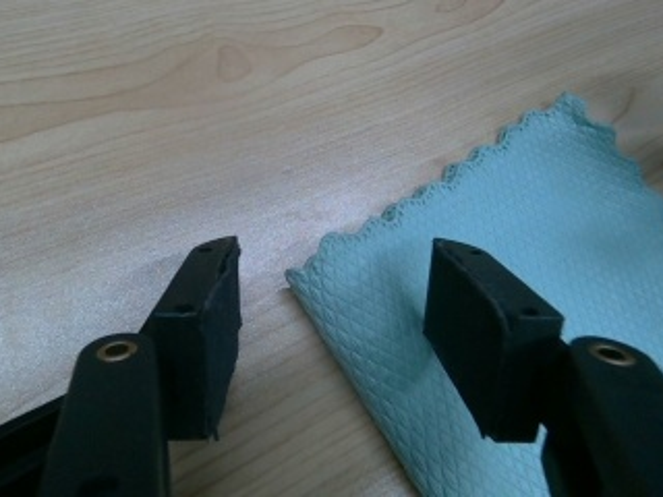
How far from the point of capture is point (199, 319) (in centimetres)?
6.7

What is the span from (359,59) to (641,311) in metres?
0.118

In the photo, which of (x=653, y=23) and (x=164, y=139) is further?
(x=653, y=23)

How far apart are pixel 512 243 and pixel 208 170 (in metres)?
0.091

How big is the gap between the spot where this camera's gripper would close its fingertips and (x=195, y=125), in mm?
60

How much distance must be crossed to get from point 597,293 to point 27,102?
0.172m

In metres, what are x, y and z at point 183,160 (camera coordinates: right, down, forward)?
(-0.041, -0.025, 0.122)

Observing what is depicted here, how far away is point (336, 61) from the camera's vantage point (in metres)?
0.152

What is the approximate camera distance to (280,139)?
13.3 cm

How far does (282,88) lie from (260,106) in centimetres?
1.1

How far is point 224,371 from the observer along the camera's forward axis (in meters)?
0.080

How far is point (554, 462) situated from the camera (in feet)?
0.219

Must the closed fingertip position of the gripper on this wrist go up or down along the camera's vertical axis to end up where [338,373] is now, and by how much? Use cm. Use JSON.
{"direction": "down", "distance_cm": 2.3}

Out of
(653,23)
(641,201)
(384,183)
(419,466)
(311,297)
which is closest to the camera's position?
(419,466)

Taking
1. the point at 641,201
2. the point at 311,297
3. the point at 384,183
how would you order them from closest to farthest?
the point at 311,297 < the point at 384,183 < the point at 641,201

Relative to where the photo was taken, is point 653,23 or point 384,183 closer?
point 384,183

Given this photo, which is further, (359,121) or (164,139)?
(359,121)

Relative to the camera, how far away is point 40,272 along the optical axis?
100 millimetres

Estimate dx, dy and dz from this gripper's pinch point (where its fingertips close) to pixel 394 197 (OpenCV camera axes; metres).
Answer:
(0.019, -0.023, 0.021)

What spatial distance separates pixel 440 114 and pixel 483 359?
0.331 feet

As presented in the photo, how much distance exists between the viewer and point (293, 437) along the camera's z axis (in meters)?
0.100

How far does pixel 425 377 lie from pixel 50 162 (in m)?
0.107

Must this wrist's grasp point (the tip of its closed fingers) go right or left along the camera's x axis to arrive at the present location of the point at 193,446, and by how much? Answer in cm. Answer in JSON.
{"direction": "left", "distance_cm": 2.9}

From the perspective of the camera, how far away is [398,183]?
138mm

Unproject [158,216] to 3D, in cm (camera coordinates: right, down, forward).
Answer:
(-4.5, -0.8, 11.3)

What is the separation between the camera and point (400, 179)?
0.139 metres

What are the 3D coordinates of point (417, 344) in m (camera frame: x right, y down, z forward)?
(0.018, 0.021, 0.099)
